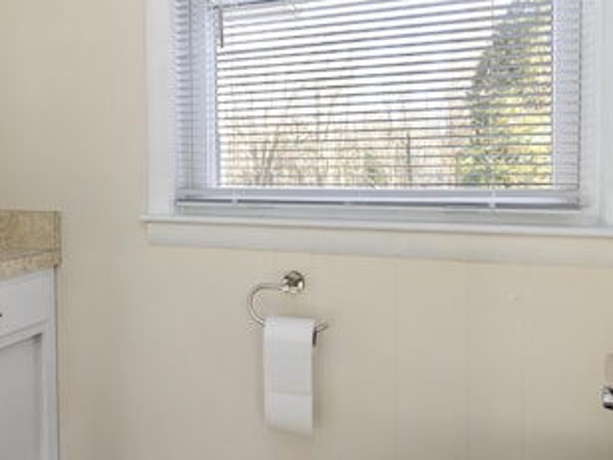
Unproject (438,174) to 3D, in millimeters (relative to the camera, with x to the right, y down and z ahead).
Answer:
(277, -119, 1494)

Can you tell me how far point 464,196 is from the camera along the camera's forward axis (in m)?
1.48

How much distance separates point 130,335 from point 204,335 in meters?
0.22

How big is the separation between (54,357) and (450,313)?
1.05 metres

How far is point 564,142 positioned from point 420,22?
0.39 meters

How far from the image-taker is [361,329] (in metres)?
1.51

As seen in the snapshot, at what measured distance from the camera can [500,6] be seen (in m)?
1.45

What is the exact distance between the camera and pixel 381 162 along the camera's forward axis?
1522 mm

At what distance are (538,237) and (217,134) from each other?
0.77 meters

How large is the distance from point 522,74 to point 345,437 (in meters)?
0.88

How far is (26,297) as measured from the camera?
5.14 ft

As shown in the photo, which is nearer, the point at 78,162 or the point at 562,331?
the point at 562,331

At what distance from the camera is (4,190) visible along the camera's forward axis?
1.75 m

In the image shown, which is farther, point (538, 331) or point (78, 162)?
point (78, 162)

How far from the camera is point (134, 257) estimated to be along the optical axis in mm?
1649

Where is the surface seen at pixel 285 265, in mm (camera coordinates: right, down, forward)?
(-56, 87, 1548)

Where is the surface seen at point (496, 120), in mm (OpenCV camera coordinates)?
(383, -225, 1457)

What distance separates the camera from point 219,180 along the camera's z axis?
164 centimetres

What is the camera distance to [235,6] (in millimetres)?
1608

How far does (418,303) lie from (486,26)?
0.60m
